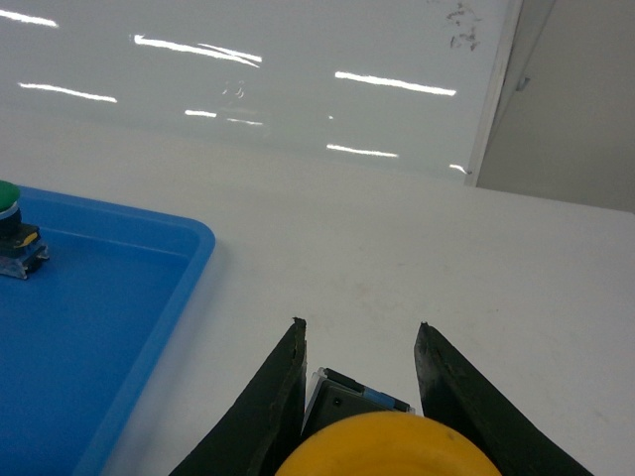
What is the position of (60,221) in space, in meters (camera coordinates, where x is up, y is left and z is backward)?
(0.026, 0.253, -0.382)

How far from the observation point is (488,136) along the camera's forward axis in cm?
59.5

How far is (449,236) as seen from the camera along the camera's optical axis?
1.608ft

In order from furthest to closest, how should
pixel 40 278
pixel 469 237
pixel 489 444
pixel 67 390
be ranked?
pixel 469 237 → pixel 40 278 → pixel 67 390 → pixel 489 444

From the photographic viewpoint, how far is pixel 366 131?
58.6 cm

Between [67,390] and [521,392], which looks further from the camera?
[521,392]

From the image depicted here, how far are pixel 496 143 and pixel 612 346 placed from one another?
0.34 meters

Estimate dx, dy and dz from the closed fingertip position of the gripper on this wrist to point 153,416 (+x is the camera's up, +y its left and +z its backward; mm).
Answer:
(-92, 125, -171)

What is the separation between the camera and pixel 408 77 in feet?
1.85

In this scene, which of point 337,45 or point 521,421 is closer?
point 521,421

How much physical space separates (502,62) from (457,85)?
6.8 centimetres

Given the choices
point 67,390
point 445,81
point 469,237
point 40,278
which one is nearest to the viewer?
point 67,390

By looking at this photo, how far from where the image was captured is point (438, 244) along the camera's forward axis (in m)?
0.48

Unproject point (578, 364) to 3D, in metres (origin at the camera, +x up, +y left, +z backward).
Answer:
(-0.109, -0.238, -0.373)

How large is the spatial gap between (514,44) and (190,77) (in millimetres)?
454

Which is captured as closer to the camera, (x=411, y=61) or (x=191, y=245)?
(x=191, y=245)

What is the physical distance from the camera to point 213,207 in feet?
1.50

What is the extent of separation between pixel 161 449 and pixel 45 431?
0.237 ft

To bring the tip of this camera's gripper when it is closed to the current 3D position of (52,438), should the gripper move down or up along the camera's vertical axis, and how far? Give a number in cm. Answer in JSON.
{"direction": "down", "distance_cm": 9.6}

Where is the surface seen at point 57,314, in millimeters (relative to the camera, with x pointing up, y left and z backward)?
(-53, 211, -315)

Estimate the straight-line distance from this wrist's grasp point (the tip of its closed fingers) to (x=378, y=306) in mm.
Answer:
289

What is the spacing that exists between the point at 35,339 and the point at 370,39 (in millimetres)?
517

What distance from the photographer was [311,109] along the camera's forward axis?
0.58 m

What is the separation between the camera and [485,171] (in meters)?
0.63

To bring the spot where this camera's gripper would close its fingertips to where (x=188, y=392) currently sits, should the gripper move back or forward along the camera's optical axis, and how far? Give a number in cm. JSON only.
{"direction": "forward", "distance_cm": 18.7}

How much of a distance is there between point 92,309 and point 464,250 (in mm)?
388

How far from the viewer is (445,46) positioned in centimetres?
55.5
